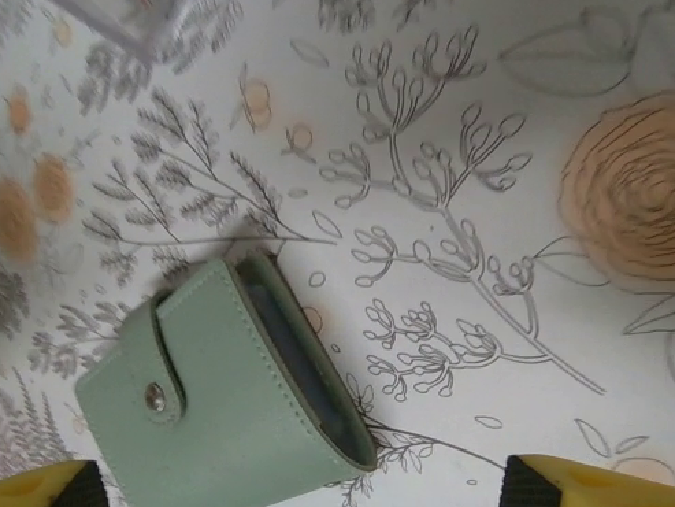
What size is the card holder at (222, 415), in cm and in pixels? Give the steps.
Actual size ≈ 7.9 cm
Edge pixels: (157, 296), (267, 504)
Apparent size = √((267 − 157)² + (504 − 296)²) = 235 px
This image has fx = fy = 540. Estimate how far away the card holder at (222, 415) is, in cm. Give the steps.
Distance from the camera = focal length × actual size ÷ apparent size = 540 × 7.9 ÷ 235 = 18.2 cm
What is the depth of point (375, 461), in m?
0.159
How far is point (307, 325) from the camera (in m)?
0.167
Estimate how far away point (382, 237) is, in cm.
14.6
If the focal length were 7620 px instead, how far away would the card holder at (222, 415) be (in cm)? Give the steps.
Distance from the camera = focal length × actual size ÷ apparent size = 7620 × 7.9 ÷ 235 = 256.2 cm
